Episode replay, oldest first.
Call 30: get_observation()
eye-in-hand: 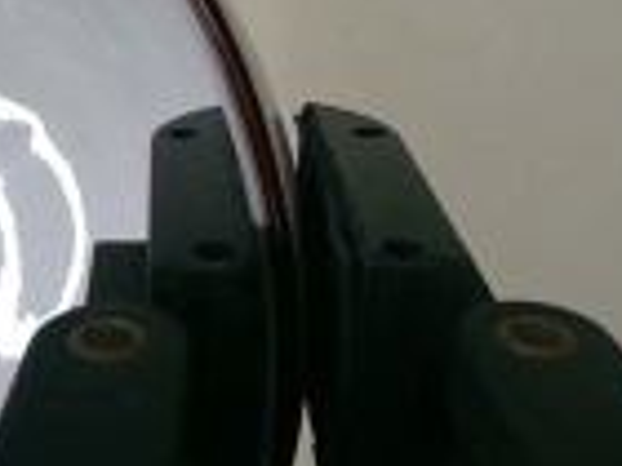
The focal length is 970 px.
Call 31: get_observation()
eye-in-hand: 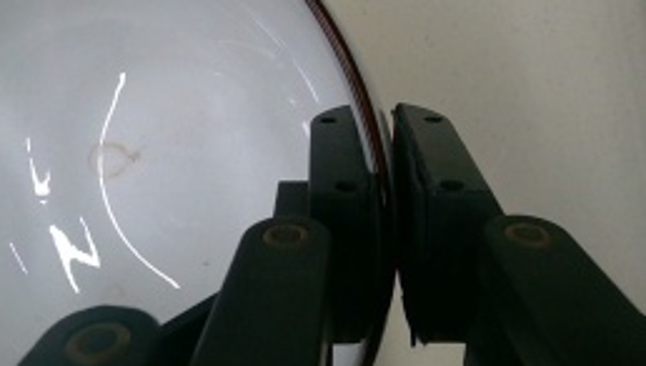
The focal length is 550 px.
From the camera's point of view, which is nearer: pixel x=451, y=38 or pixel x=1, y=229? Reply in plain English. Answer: The closer one is pixel x=451, y=38.
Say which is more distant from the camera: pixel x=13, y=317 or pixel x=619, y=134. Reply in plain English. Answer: Pixel x=13, y=317, by depth.
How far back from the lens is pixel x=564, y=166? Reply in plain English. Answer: Maybe 157 mm.
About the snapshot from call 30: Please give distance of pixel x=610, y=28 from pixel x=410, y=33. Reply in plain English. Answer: 53 mm
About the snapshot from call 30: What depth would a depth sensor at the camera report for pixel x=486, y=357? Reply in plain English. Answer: Roughly 75 mm from the viewpoint.
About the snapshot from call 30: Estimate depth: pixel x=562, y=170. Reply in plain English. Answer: 274 mm, roughly.
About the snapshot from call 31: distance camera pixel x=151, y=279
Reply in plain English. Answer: I'd estimate 180 mm.
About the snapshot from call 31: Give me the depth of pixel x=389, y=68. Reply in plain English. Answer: 156 mm.
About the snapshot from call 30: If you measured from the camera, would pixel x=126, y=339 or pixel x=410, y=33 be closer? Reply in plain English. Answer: Pixel x=126, y=339 is nearer.
